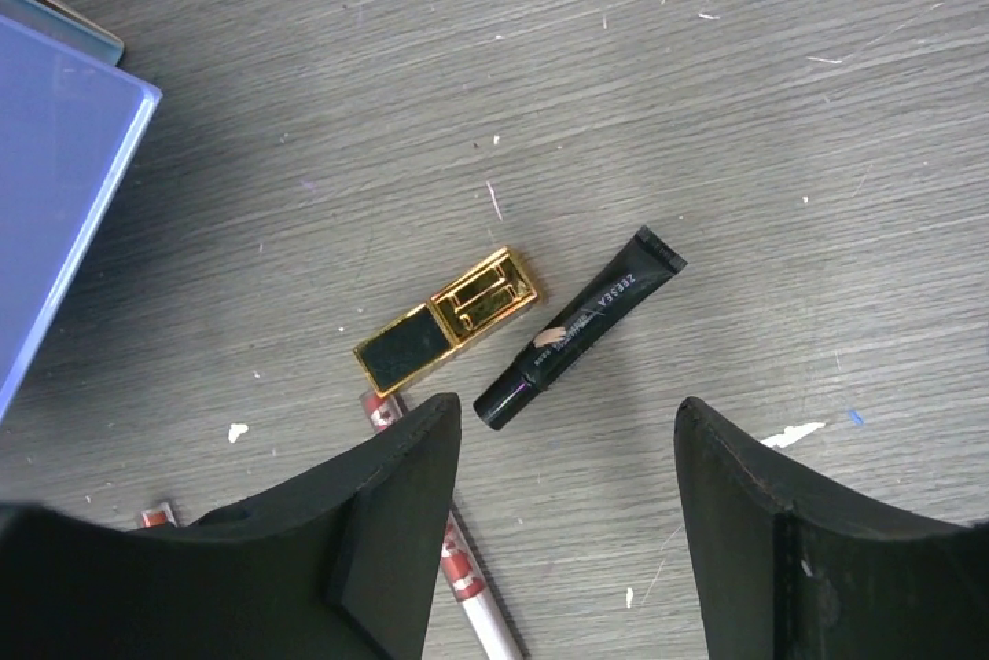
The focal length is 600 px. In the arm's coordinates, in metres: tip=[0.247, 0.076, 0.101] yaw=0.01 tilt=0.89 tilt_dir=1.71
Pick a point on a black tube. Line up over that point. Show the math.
Black tube: at (644, 264)
Where the gripper would land: (601, 382)
Error right in the image: about 0.017 m
Error up in the image: about 0.045 m
Image right, in the arm's axes = (cos(yaw), sin(yaw)) = (cos(0.01), sin(0.01)) = (1.000, 0.010)
Image up, in the arm's axes = (-sin(yaw), cos(yaw)) = (-0.010, 1.000)
Move = error right * image right + error up * image up = 0.017 * (1.000, 0.010) + 0.045 * (-0.010, 1.000) = (0.017, 0.045) m
Target = tip + move = (0.247, 0.076) + (0.017, 0.045) = (0.264, 0.121) m
Distance to move = sqrt(0.017^2 + 0.045^2) = 0.048 m
Lined up to begin with (within 0.02 m)? 0.048 >= 0.02, so no
